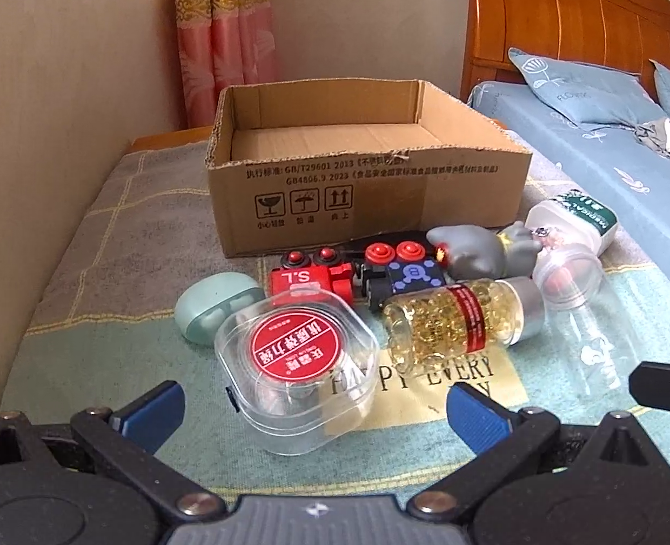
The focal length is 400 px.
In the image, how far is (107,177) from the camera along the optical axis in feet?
1.413

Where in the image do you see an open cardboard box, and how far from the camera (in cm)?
(364,186), 28.2 cm

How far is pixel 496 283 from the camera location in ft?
0.730

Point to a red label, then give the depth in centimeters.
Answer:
[294,359], 18.5 centimeters

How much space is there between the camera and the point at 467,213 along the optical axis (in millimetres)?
318

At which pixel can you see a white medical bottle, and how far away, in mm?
(575, 221), 279 mm

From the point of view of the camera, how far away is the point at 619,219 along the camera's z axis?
690mm

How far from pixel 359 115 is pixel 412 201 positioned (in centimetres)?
24.5

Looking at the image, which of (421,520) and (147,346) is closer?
(421,520)

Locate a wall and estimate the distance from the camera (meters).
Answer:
(24, 89), 0.239 meters

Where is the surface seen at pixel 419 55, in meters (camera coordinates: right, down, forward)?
(0.329, -0.833, 1.369)

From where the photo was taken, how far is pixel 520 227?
0.267m

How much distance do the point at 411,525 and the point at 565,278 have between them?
250mm

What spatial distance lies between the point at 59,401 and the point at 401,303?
8.54 inches

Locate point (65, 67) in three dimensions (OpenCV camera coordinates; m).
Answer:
(-0.272, -0.215, 0.305)

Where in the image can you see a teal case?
(213, 313)

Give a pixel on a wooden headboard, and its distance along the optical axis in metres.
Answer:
[591, 13], 1.133 metres

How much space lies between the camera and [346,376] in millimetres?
186

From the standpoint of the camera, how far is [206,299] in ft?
0.789

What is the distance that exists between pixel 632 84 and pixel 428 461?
5.743 feet

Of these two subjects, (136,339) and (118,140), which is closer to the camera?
(136,339)

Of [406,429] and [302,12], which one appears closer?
[406,429]

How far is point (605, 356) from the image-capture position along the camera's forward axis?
0.759 ft
